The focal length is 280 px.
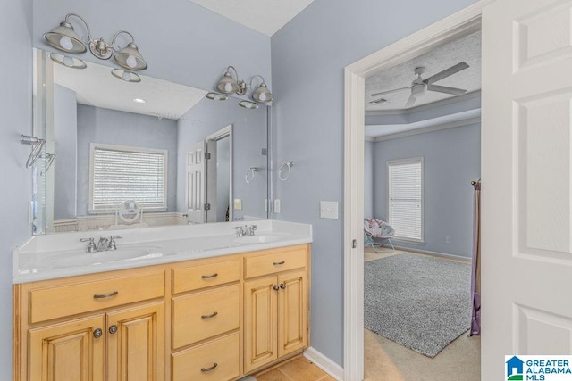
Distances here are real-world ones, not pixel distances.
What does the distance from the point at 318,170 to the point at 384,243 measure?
15.7ft

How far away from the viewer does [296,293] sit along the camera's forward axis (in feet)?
6.69

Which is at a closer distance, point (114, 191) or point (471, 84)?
point (114, 191)

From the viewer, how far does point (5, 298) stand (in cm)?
106

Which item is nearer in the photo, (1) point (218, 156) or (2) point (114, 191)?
(2) point (114, 191)

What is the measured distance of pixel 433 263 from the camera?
4.84 metres

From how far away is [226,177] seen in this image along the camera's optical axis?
239cm

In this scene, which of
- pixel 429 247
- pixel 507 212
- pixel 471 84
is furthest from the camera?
pixel 429 247

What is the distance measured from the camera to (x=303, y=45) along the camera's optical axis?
221 cm

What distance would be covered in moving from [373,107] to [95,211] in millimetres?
4455

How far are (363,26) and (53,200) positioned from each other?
2.16 metres

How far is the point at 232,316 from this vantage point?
1.72 metres

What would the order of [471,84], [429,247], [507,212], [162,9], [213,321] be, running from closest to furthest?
[507,212] → [213,321] → [162,9] → [471,84] → [429,247]

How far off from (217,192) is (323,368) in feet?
5.02

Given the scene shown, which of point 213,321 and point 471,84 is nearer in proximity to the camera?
point 213,321

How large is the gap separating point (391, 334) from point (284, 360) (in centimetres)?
100

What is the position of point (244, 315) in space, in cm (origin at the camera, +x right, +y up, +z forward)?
(-26, -79, 177)

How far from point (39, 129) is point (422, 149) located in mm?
5919

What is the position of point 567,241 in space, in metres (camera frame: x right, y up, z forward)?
(0.98, -0.18, 0.98)

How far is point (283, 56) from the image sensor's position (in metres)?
2.42

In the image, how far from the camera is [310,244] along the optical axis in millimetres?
2141

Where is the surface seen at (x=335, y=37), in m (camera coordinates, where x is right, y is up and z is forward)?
(0.35, 1.06, 1.95)

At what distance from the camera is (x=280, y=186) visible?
247 cm
